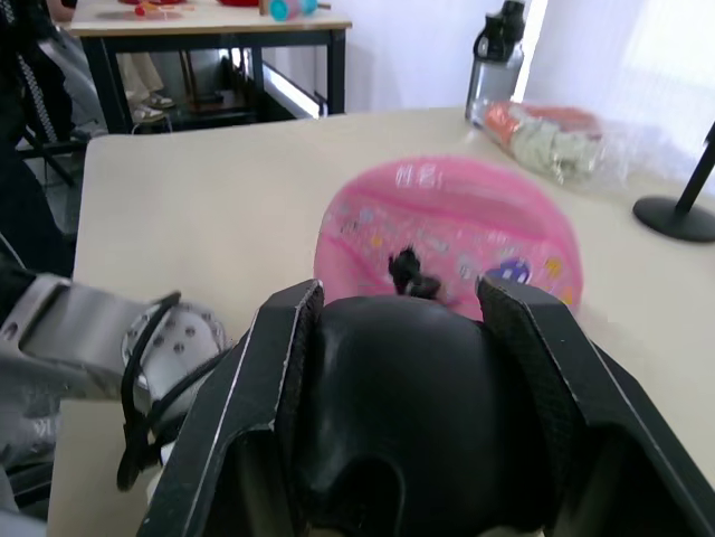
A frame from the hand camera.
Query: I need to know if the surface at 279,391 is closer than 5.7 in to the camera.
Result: Yes
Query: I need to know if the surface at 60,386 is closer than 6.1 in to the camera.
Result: No
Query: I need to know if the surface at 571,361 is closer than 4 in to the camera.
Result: Yes
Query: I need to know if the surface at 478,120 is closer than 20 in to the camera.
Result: No
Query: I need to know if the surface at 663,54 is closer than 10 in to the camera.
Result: No
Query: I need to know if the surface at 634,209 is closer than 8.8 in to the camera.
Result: No
